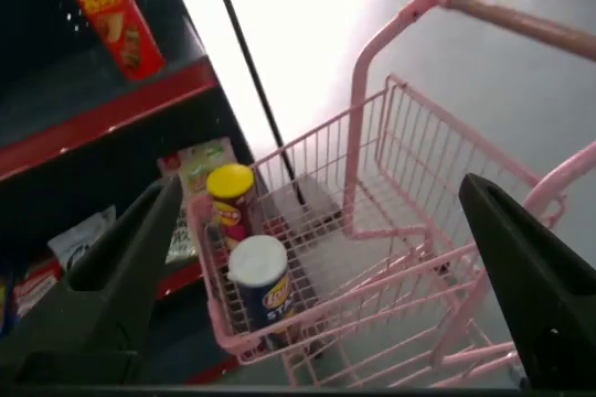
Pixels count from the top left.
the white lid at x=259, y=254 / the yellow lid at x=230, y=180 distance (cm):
14.6
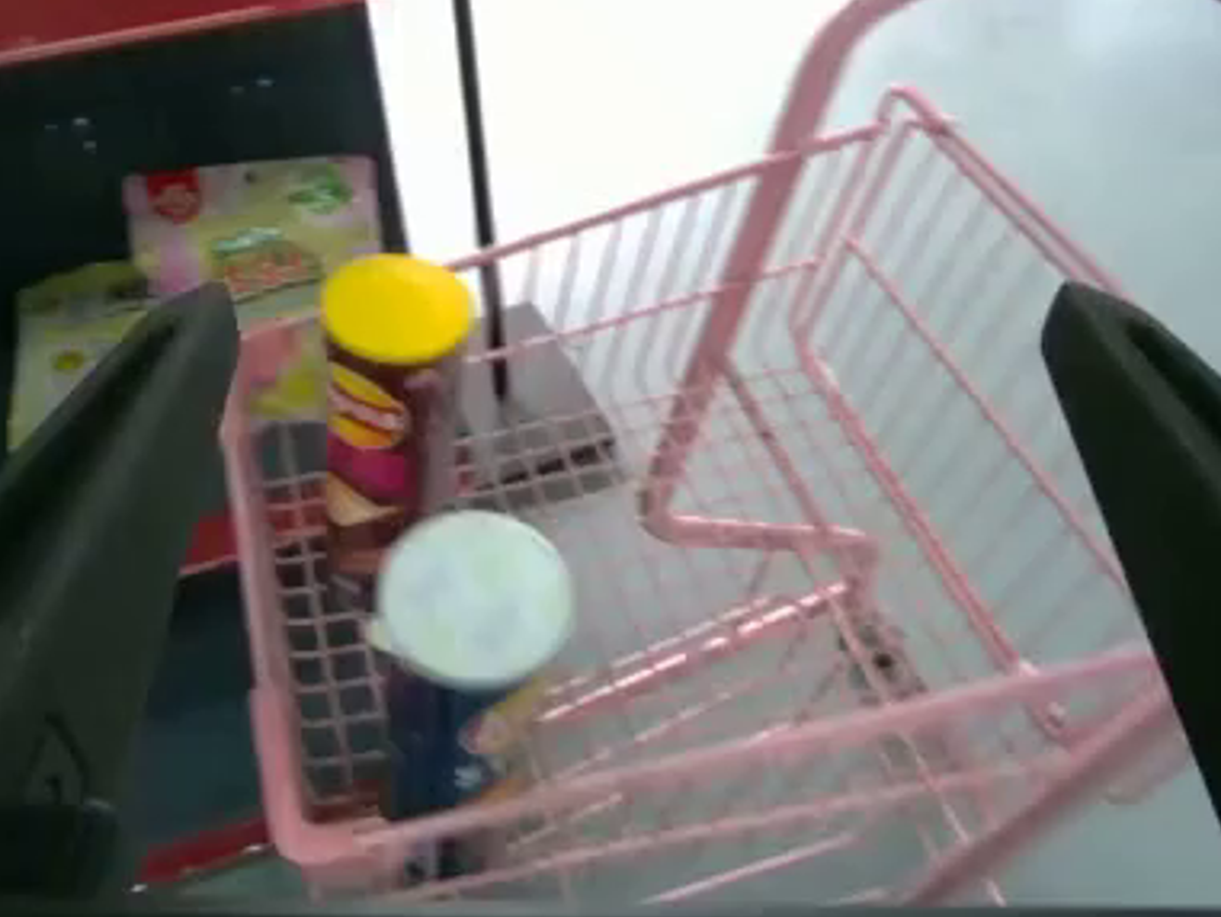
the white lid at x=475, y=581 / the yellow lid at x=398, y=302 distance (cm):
14.6
